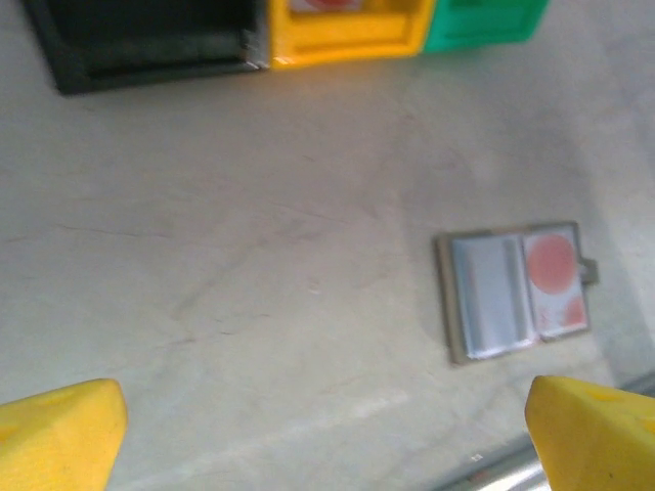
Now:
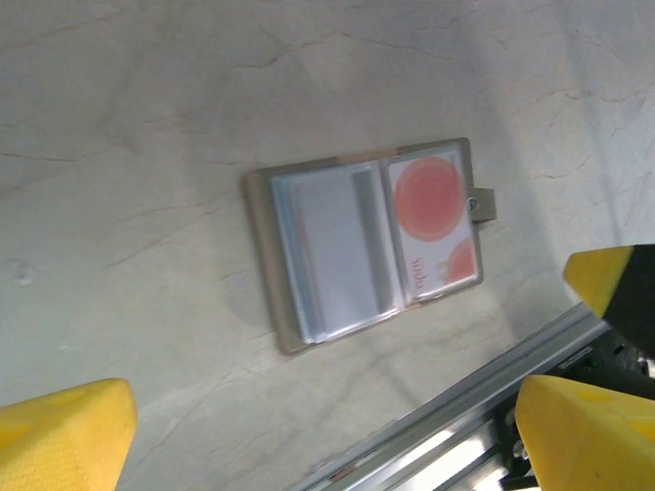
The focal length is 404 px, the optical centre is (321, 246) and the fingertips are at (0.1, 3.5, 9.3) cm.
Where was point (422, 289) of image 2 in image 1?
[546, 330]
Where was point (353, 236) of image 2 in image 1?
[502, 285]
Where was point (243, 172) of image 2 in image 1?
[433, 234]
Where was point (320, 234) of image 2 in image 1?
[482, 281]
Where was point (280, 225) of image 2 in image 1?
[457, 272]
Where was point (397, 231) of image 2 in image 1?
[530, 284]
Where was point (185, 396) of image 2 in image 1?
[391, 384]
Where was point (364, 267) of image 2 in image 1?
[509, 307]
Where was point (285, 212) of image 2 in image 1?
[460, 264]
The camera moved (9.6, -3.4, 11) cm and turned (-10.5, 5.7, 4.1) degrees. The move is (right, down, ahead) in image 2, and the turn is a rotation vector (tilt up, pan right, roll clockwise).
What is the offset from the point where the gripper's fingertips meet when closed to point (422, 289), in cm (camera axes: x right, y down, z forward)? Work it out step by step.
Match in image 1: (546, 330)
Lens distortion: small
Corrected for the turn = (546, 330) rotated by (10.5, -5.7, -4.1) degrees = (495, 239)
Parallax in x = 495 − 422 = 73 px
Pixels from centre = 495 − 321 = 174 px
Depth = (focal length × move right − pixels from centre × move ahead) / parallax = (404 × 9.6 − 174 × 11) / 73 = (3878.4 − 1914) / 73 = 1964.4 / 73 = 26.9 cm
Right of the camera = (x − centre x) × depth / focal length = (422 − 321) × 26.9 / 404 = 6.7 cm
Down from the camera = (y − centre y) × depth / focal length = (289 − 246) × 26.9 / 404 = 2.9 cm
Offset = (right, down, depth) − fingertips = (6.7, 2.9, 26.9) − (0.1, 3.5, 9.3) = (6.6, -0.6, 17.6) cm
Between the fingers? no
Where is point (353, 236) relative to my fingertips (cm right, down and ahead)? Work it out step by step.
Match in image 1: (502, 285)
Lens distortion: small
Corrected for the turn = (502, 285) rotated by (10.5, -5.7, -4.1) degrees = (456, 199)
Parallax in x = 456 − 353 = 103 px
Pixels from centre = 456 − 321 = 135 px
Depth = (focal length × move right − pixels from centre × move ahead) / parallax = (404 × 9.6 − 135 × 11) / 103 = (3878.4 − 1485) / 103 = 2393.4 / 103 = 23.2 cm
Right of the camera = (x − centre x) × depth / focal length = (353 − 321) × 23.2 / 404 = 1.8 cm
Down from the camera = (y − centre y) × depth / focal length = (236 − 246) × 23.2 / 404 = -0.6 cm
Offset = (right, down, depth) − fingertips = (1.8, -0.6, 23.2) − (0.1, 3.5, 9.3) = (1.7, -4.1, 13.9) cm
Between the fingers? no
